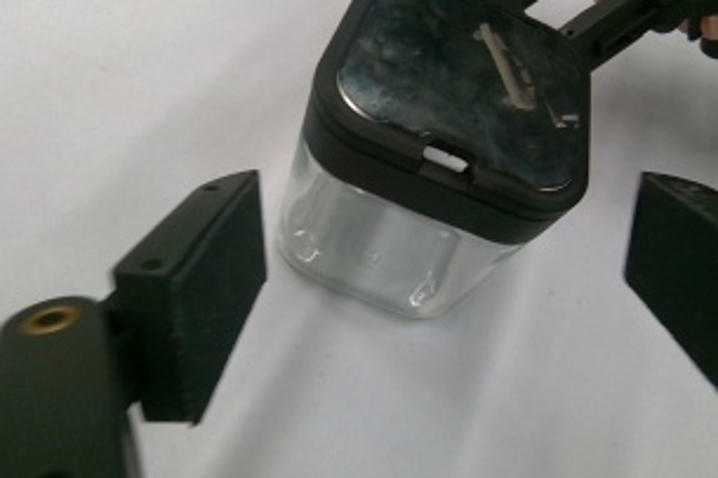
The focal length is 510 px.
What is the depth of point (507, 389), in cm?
18.4
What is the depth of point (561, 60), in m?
0.150
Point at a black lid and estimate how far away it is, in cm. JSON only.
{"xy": [448, 114], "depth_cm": 12.4}
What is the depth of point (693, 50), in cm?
36.5
